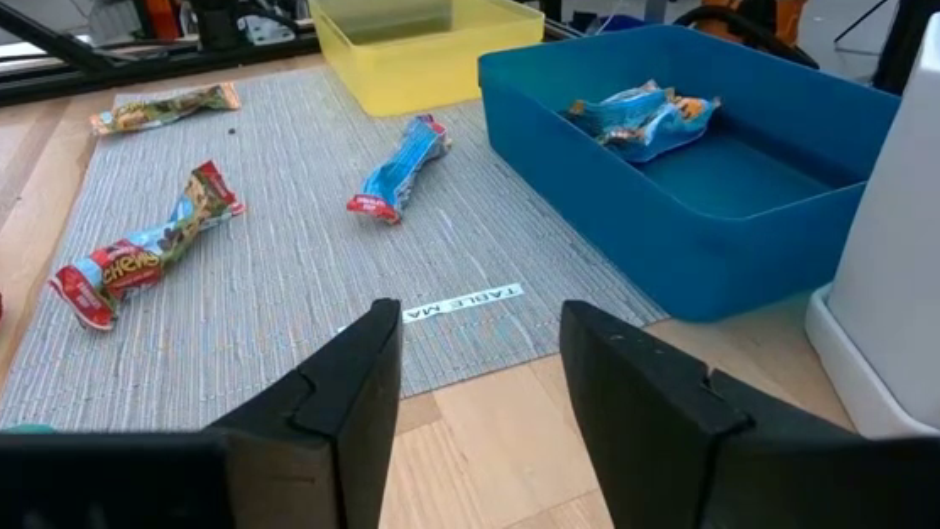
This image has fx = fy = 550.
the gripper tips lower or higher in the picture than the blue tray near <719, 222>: Lower.
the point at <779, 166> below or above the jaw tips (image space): Above.
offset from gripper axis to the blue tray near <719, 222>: Right: 11 cm; down: 2 cm.
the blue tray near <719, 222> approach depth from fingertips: 12 cm.
